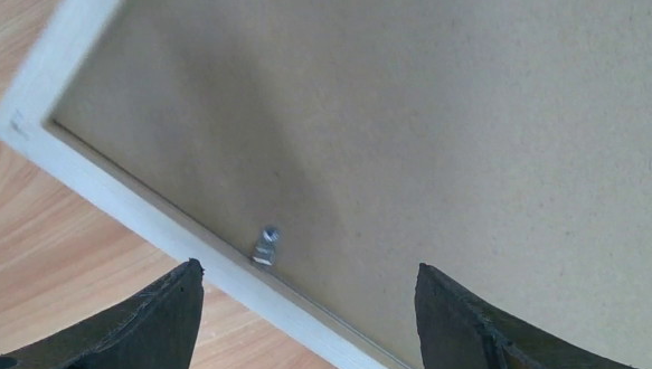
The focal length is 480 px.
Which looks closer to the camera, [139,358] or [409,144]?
[139,358]

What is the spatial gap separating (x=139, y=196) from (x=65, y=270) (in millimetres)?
69

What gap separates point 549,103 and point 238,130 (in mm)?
144

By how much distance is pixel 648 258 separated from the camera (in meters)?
0.237

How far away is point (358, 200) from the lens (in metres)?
0.236

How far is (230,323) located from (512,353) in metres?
0.203

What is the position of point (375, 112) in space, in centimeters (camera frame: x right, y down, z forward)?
(2.2, -3.3, 22.6)

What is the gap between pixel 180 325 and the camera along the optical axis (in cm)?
11.9

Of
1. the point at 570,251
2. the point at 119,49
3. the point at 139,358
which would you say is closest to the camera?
the point at 139,358

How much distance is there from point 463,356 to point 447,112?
0.478 ft

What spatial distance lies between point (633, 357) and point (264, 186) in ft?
0.690

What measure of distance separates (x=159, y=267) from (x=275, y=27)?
135 mm

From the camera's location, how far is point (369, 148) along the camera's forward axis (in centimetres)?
23.0

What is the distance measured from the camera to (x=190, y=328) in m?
0.130

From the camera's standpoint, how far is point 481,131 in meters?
0.229

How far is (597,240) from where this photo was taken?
0.774 ft

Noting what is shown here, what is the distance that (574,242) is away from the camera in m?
0.236

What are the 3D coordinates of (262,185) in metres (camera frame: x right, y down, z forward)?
(-0.031, 0.001, 0.233)

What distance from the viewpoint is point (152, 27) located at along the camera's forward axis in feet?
0.701

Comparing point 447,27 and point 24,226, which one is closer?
point 447,27

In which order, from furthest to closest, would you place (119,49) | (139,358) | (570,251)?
(570,251), (119,49), (139,358)

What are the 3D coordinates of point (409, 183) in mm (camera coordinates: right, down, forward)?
(40, 0, 233)

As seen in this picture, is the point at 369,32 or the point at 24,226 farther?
the point at 24,226
